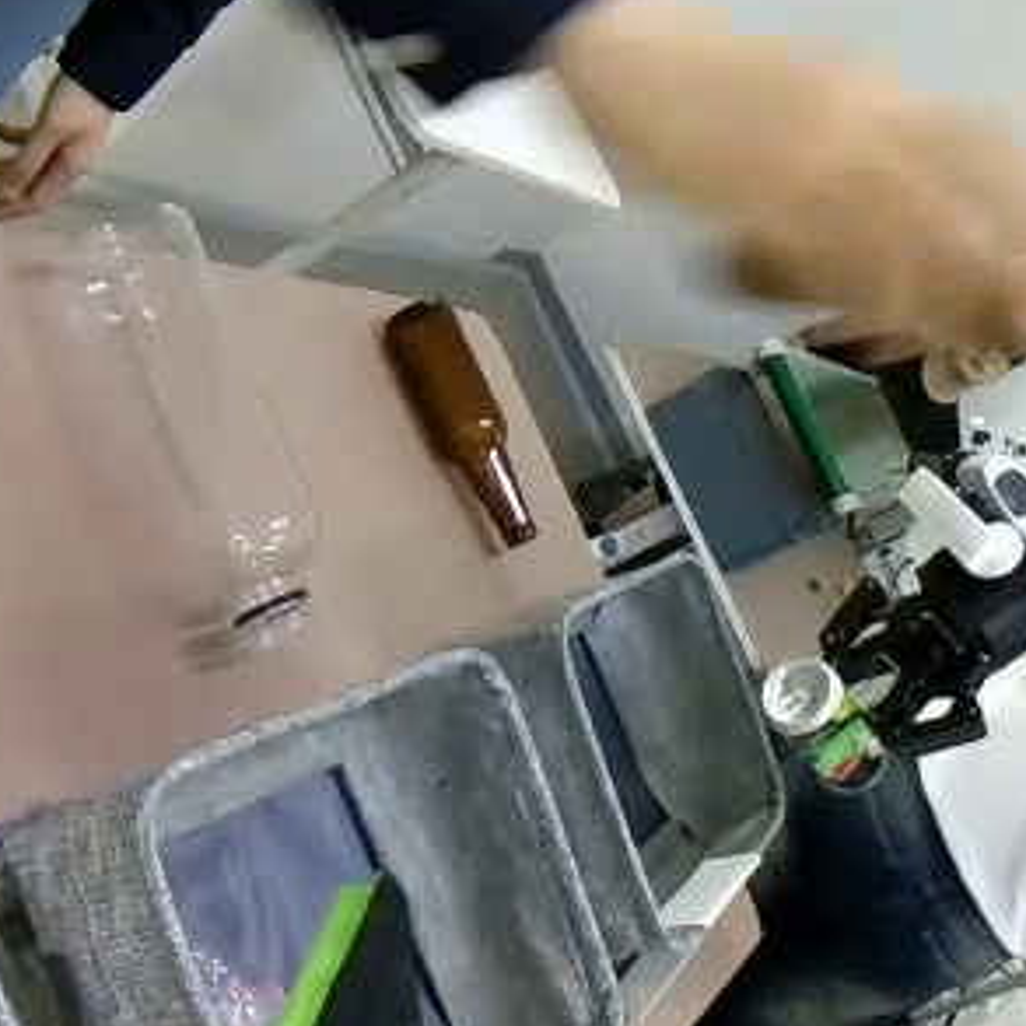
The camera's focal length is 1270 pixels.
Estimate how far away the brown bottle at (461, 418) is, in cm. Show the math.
True span: about 19.0 cm
Endpoints: (409, 305), (519, 543)
Span in pixels = sqrt((519 - 409)^2 + (543 - 305)^2) = 262 px
Distance = focal length * true span / span in pixels = 1270 * 19.0 / 262 = 92.1 cm
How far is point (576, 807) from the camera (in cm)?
70.3
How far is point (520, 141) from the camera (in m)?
1.346
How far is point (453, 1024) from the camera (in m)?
0.645
